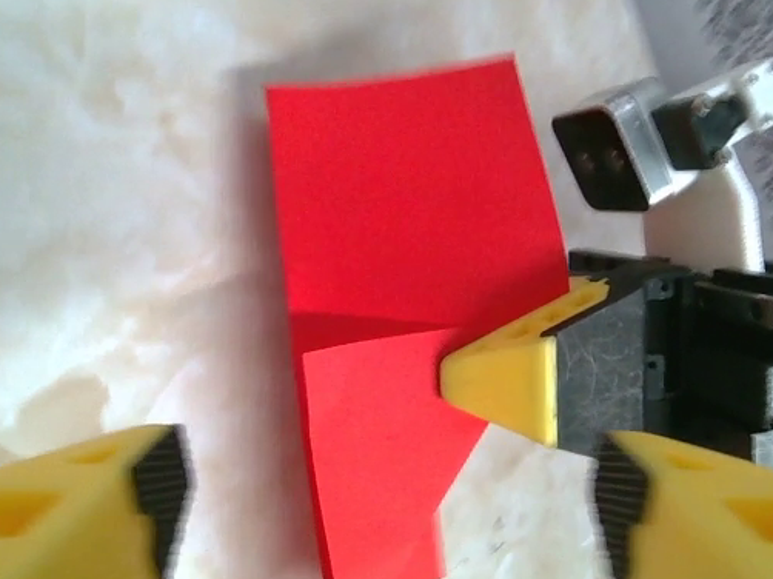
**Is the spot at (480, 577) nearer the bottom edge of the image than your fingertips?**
yes

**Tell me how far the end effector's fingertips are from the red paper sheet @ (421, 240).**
12.2 cm

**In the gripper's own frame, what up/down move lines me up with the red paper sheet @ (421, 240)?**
2.1 cm down

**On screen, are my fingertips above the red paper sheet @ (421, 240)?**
no

